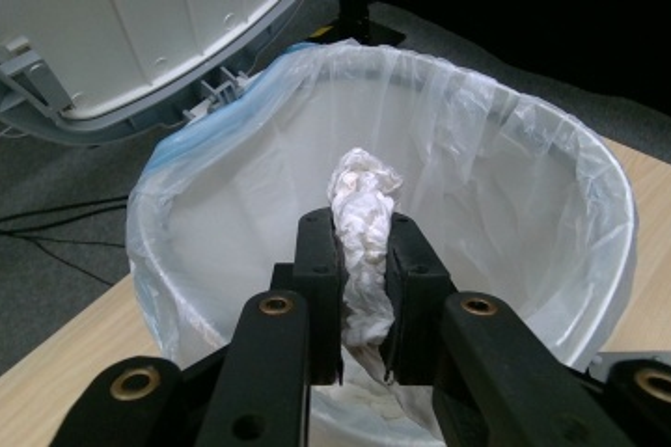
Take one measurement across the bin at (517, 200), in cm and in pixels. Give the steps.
Physical span ≈ 22.3 cm
Edge pixels: (131, 202), (634, 207)
Span in the image = √((634 - 131)² + (207 - 202)²) = 503 px
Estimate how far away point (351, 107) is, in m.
0.269
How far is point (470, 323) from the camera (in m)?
0.068
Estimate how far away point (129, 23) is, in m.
0.173
